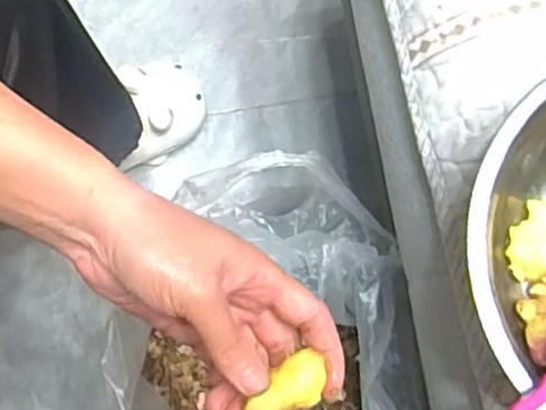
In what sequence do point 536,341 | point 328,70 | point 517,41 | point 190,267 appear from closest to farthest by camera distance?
1. point 190,267
2. point 536,341
3. point 517,41
4. point 328,70

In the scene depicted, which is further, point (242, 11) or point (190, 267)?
point (242, 11)

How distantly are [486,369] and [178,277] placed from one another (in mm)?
208

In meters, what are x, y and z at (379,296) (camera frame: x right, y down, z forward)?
(0.090, 0.078, 0.576)

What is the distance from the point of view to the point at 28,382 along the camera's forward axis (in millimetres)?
752

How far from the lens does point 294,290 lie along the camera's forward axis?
1.136ft

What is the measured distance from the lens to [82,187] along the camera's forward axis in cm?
30.9

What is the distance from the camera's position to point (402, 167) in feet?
1.59

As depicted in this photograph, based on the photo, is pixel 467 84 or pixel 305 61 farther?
pixel 305 61

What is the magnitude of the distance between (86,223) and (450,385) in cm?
27.1

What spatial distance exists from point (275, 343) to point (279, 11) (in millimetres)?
596

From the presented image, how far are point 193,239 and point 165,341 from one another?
18.12 inches

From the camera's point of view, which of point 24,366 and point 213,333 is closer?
point 213,333

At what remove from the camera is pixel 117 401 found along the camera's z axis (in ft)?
1.71

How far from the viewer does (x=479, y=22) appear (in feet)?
1.38

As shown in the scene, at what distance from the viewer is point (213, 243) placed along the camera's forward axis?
32.0 cm

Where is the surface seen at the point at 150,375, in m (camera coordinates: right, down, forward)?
(-0.138, 0.191, 0.740)

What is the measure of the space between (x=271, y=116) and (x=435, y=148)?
42.8 cm

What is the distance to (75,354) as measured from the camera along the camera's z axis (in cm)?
75.6

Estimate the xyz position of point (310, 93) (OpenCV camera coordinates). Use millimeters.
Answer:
(46, -141, 847)

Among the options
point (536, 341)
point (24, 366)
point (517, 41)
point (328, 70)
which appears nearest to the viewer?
point (536, 341)

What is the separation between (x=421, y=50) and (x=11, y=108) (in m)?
0.26

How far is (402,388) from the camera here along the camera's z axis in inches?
24.14
